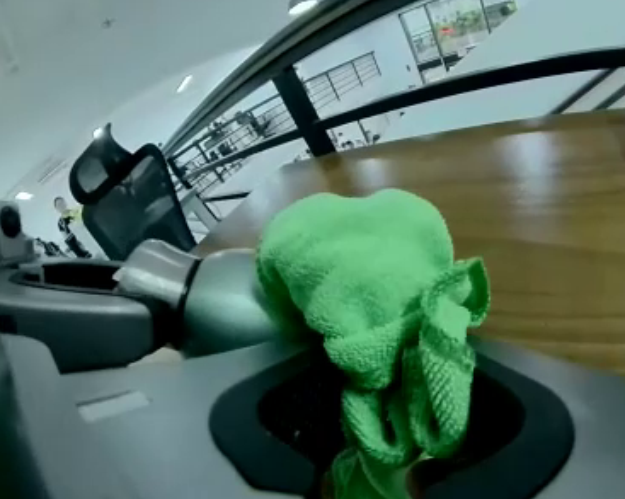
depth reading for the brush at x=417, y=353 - no brush in this image
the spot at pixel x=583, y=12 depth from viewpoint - 19.0 in
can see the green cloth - yes
